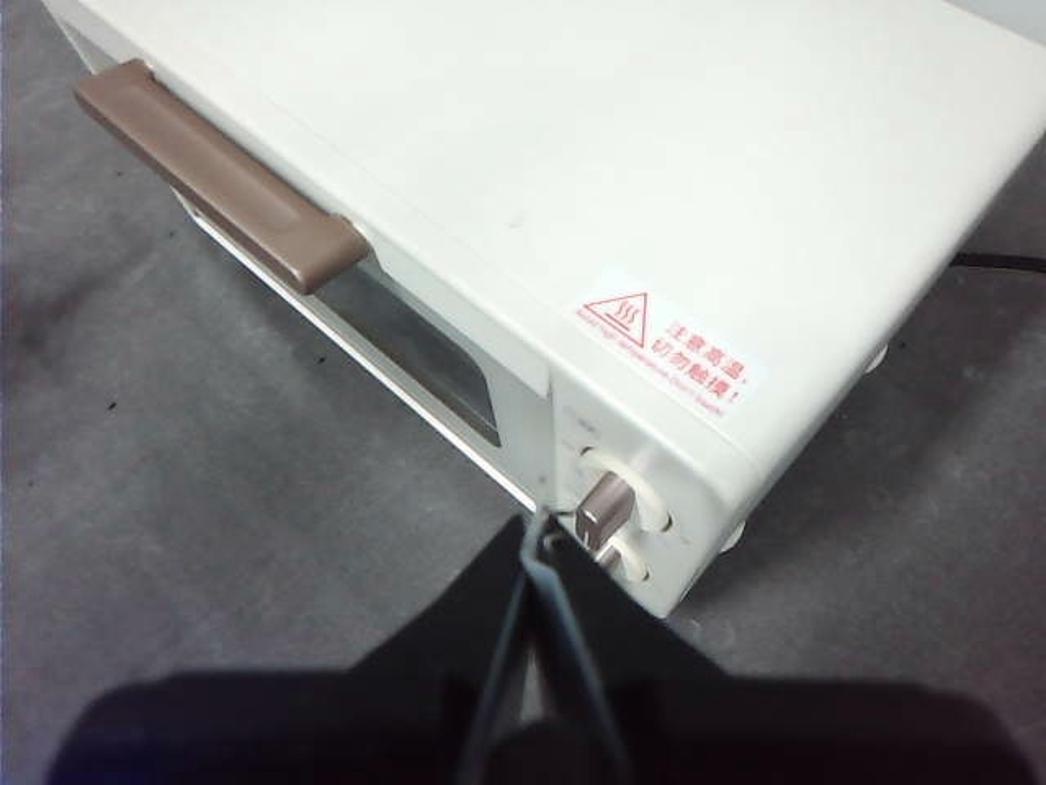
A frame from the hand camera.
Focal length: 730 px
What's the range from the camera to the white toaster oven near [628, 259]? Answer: 8.7 in
